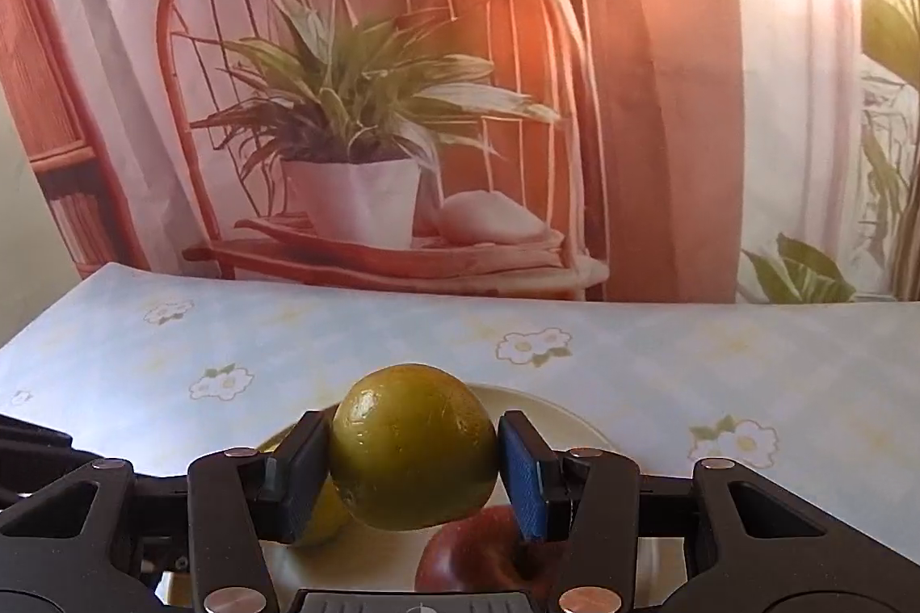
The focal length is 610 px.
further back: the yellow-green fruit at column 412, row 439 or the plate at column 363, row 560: The plate
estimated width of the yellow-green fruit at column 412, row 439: 36 mm
